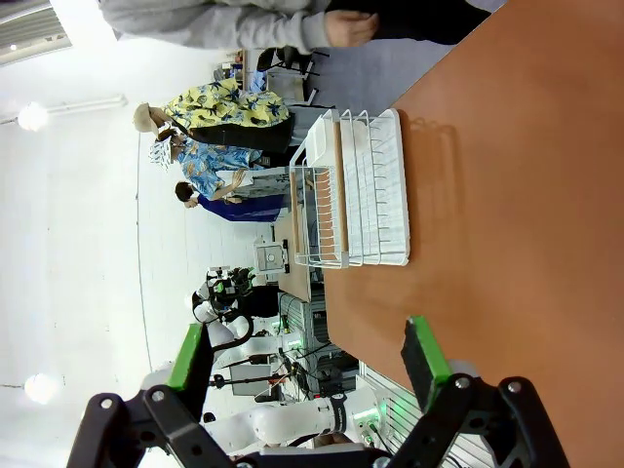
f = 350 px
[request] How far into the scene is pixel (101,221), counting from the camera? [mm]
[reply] Approximately 3055 mm.
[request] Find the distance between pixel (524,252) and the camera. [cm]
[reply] Approximately 39.2 cm.
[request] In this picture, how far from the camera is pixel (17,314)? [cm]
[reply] Approximately 267.8 cm.
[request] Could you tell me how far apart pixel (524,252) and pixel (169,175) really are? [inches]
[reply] Approximately 135.1 in.
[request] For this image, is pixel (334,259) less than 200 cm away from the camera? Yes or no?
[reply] Yes.
